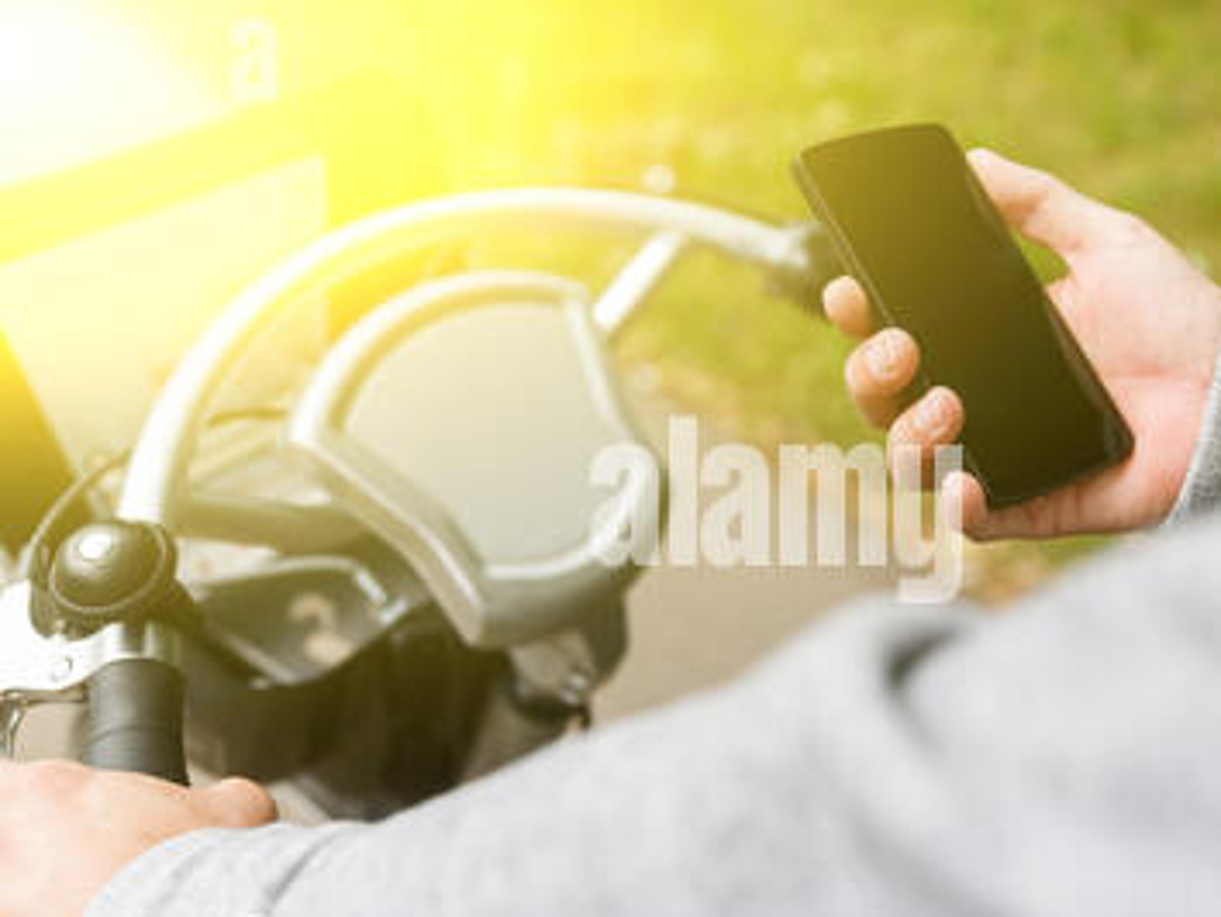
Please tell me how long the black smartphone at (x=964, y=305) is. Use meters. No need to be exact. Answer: 0.15 m
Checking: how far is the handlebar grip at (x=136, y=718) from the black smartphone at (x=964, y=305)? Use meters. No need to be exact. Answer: 0.33 m
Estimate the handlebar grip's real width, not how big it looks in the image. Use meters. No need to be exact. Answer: 0.04 m
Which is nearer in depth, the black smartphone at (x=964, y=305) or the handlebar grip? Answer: The handlebar grip
